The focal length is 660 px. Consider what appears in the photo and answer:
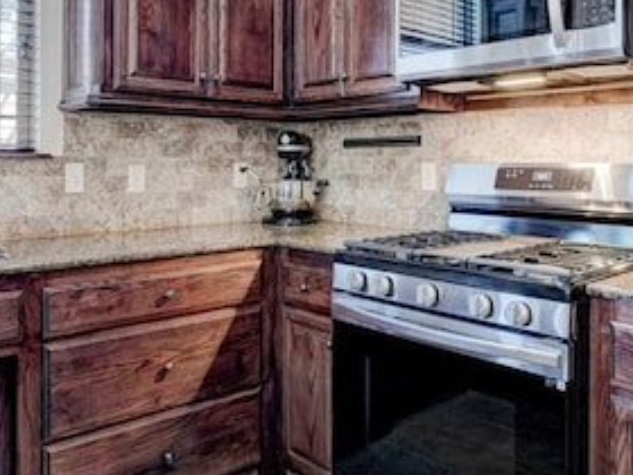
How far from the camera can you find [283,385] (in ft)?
8.53

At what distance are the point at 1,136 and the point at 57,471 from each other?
1211 mm

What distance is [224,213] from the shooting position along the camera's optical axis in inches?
122

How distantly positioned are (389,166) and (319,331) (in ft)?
2.79

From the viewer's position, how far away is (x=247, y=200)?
10.4 feet

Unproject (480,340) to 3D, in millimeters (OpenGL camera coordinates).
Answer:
(425, -255, -1728)

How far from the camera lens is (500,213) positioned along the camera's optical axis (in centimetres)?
237

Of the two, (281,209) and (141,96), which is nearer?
(141,96)

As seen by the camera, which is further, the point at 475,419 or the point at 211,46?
the point at 211,46

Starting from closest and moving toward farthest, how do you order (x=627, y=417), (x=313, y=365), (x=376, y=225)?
(x=627, y=417) → (x=313, y=365) → (x=376, y=225)

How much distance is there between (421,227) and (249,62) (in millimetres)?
1001

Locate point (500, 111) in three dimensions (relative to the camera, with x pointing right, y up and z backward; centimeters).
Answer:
(70, 48, -243)

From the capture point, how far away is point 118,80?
2393mm

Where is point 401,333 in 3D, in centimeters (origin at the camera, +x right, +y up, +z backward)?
(25, -27, -195)

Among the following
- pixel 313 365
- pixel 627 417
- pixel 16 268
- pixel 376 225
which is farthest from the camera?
pixel 376 225

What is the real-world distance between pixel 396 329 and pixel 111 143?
1464 millimetres

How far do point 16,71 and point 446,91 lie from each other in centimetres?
163

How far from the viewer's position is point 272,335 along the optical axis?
102 inches

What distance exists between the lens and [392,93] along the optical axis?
2.42 meters

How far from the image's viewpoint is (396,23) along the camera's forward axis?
225 centimetres

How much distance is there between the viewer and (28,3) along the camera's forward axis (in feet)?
8.24

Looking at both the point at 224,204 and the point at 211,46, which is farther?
the point at 224,204

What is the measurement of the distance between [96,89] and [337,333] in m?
1.21
